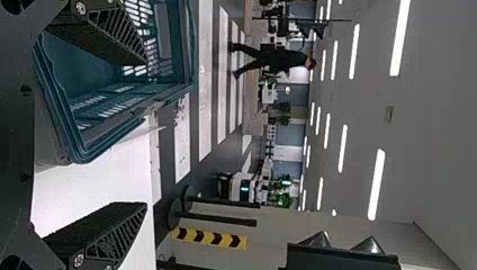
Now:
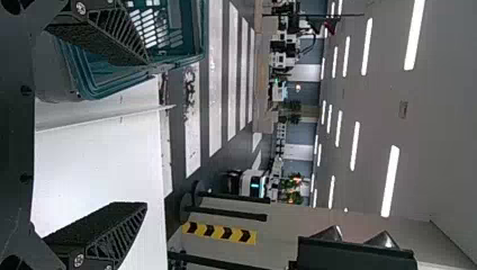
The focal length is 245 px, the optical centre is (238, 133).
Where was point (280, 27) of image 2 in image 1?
[270, 30]
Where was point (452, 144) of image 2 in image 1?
[435, 149]
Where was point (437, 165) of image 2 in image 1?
[420, 170]
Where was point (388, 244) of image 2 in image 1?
[374, 250]
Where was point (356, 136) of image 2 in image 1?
[343, 138]
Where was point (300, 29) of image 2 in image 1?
[290, 32]
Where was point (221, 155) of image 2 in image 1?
[210, 159]
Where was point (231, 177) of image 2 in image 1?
[221, 180]
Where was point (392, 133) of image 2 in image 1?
[378, 136]
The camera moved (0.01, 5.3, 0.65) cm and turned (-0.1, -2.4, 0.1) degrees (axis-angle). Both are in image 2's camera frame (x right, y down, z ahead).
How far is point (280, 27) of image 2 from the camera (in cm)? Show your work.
Same point in image 1: (270, 30)
Lens distortion: small
With the camera's turn undone = (270, 30) rotated by (0.1, 2.4, -0.1) degrees = (280, 29)
Parallax in y = 29 - 27 = 2 px, too small to triangulate
Estimated depth ≈ 834.4 cm
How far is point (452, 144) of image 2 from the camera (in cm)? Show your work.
Same point in image 1: (435, 149)
Lens distortion: small
With the camera's turn undone = (435, 149) rotated by (0.1, 2.4, -0.1) degrees = (453, 149)
Parallax in y = 149 - 144 = 5 px, too small to triangulate
Estimated depth ≈ 246.9 cm
